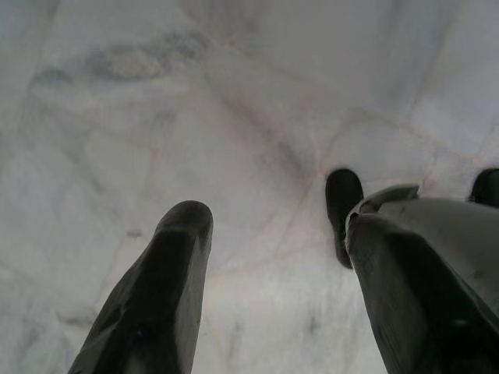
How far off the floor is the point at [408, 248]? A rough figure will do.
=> 565 mm
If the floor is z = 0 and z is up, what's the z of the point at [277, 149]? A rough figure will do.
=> 0 mm
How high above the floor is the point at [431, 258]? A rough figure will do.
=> 568 mm
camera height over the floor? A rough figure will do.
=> 640 mm
